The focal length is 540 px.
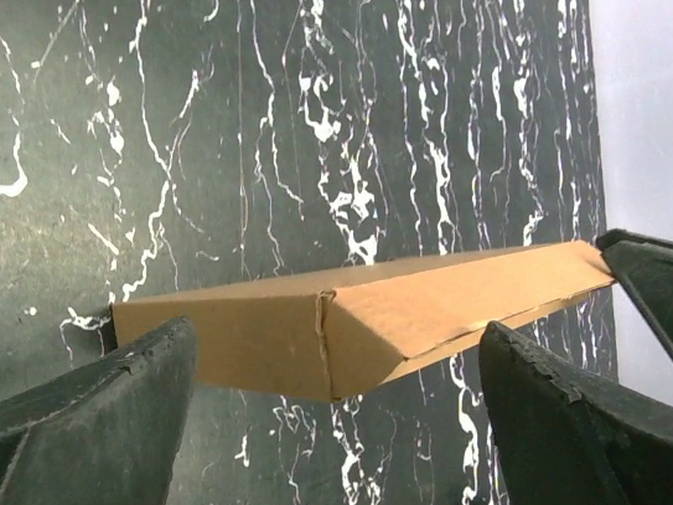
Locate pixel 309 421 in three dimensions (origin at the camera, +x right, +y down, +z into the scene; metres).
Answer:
(-0.016, 0.097, 0.308)

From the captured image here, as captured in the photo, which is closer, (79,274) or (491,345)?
(491,345)

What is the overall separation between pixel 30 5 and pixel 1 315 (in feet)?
0.416

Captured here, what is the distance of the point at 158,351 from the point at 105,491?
0.032 m

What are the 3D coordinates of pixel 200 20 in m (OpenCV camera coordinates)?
(-0.071, -0.120, 0.281)

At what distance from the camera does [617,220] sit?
735 millimetres

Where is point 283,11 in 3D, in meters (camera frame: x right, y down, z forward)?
(-0.032, -0.144, 0.324)

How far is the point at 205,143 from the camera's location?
0.905ft

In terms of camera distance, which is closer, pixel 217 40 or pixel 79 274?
pixel 79 274

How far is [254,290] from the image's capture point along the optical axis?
185mm

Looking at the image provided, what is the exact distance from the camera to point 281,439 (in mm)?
293

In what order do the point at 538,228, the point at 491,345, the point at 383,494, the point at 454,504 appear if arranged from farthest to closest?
the point at 538,228 → the point at 454,504 → the point at 383,494 → the point at 491,345

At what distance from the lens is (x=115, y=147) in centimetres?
24.2

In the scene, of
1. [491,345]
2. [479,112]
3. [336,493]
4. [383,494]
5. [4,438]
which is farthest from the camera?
[479,112]

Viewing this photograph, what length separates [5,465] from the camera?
65mm

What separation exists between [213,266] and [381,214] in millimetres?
140

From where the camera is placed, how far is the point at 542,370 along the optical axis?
0.102m

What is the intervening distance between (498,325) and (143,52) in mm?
213

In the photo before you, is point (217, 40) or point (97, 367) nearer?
point (97, 367)

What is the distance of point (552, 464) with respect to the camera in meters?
0.094

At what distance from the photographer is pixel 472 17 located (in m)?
0.495

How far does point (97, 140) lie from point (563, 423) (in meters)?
0.220

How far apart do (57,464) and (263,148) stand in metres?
0.243
